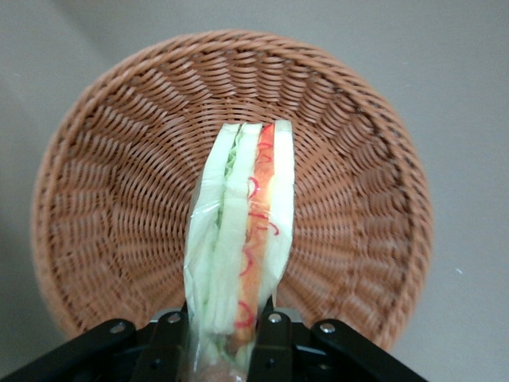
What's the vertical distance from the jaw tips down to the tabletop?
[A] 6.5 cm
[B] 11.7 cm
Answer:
B
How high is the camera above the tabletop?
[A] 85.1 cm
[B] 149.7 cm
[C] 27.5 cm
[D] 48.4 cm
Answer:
C
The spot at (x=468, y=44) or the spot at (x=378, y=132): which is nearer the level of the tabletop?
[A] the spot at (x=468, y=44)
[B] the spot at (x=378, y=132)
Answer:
A
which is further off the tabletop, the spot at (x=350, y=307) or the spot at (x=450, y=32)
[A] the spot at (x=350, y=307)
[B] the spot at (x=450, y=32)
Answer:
A
